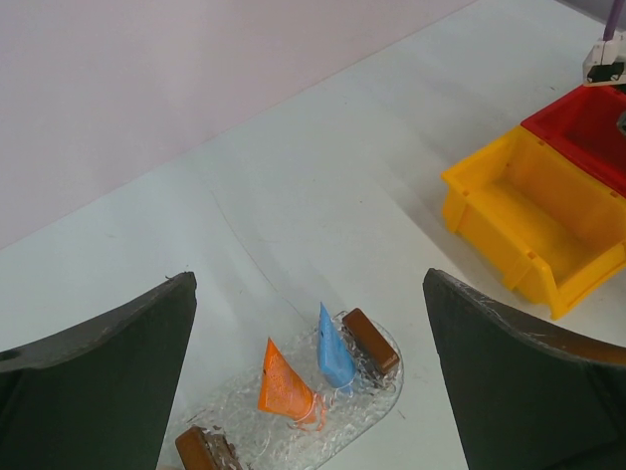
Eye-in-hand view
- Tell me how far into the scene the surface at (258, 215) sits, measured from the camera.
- The surface at (258, 215) sits about 51.5 centimeters away.
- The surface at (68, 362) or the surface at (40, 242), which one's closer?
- Pretty sure it's the surface at (68, 362).
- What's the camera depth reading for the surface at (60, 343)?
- The surface at (60, 343) sits about 9.1 centimeters away.
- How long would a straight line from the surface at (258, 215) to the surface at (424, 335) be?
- Best guess: 25.5 centimeters.
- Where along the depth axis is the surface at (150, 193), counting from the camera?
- The depth is 55.9 centimeters.
